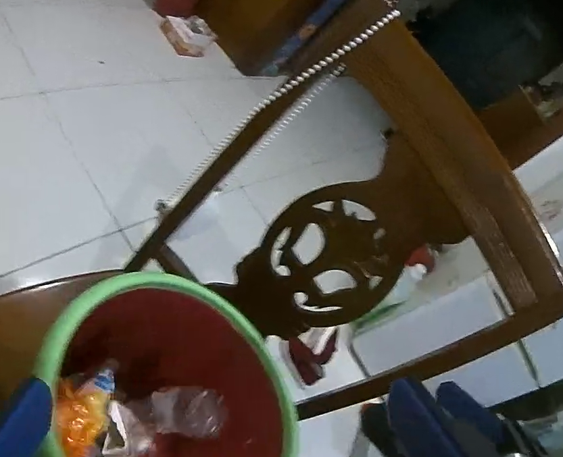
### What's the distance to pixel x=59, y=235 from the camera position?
101.0cm

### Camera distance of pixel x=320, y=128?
240.2cm

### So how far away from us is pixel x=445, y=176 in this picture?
43.5cm

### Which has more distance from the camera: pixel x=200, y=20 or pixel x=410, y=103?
pixel x=200, y=20

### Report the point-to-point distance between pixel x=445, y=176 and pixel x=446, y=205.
3.3cm

